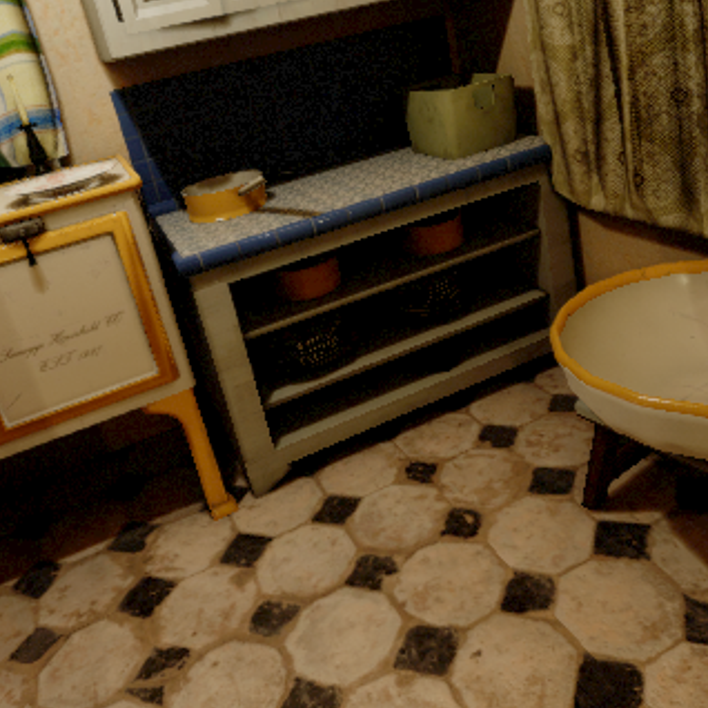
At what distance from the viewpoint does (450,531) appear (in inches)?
79.0

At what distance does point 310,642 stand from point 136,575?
61 cm

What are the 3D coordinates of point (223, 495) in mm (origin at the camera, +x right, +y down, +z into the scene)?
(-397, 409, 2262)

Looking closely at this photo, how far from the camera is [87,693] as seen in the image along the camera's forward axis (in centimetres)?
180

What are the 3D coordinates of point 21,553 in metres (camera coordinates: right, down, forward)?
(-1.03, 0.59, 2.32)

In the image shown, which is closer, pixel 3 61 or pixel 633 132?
pixel 633 132

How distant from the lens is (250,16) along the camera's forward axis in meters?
1.91

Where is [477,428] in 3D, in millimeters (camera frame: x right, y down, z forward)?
(402, 223, 2385)

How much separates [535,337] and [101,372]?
4.79 feet

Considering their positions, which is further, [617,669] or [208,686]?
[208,686]

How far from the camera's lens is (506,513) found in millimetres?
2019

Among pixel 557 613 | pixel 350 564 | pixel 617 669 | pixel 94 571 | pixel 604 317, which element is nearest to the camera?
pixel 617 669

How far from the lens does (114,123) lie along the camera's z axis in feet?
7.59

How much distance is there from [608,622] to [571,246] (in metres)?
1.25

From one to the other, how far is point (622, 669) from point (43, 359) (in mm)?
1526

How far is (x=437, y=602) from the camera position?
5.94 ft

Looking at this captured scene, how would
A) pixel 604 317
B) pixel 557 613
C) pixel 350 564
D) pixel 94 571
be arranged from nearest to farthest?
pixel 557 613 < pixel 604 317 < pixel 350 564 < pixel 94 571

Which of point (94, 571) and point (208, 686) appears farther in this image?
point (94, 571)

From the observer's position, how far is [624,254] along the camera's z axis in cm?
227

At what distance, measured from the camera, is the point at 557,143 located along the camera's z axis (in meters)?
2.19

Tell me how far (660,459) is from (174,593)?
4.53 ft

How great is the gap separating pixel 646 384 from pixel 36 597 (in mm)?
1745

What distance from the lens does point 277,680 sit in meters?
1.72
